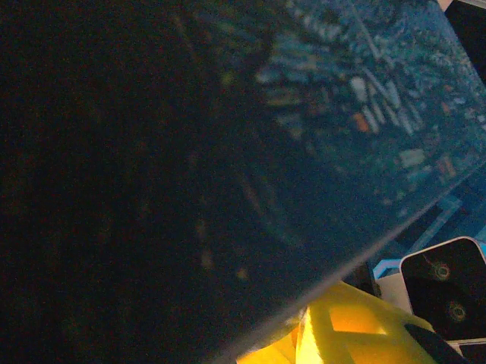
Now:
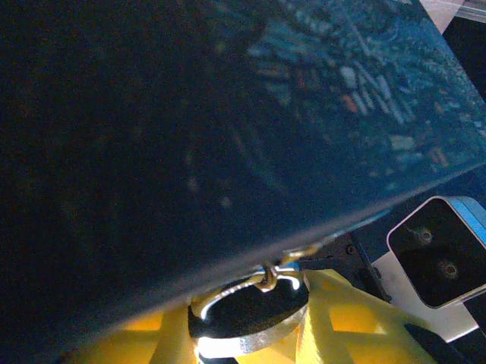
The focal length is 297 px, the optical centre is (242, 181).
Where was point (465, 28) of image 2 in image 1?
[464, 12]
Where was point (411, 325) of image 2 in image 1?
on the gripper
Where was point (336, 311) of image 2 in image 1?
on the gripper
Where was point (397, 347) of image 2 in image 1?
on the gripper
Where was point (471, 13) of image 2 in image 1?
out of view
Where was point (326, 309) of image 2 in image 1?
on the gripper
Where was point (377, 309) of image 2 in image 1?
on the gripper
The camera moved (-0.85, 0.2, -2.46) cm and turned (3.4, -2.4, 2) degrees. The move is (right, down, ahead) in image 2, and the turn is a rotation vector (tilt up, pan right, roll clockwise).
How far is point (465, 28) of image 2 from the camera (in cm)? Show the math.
In image 1: (464, 12)
Lens distortion: small
With the camera's turn undone = (464, 12) rotated by (-3.4, 2.4, -2) degrees = (470, 22)
Parallax in y = 22 − 28 = -6 px, too small to triangulate
Estimated depth ≈ 61.3 cm
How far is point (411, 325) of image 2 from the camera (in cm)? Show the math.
In image 1: it moves with the camera, so can't triangulate
Estimated depth ≈ 6.2 cm
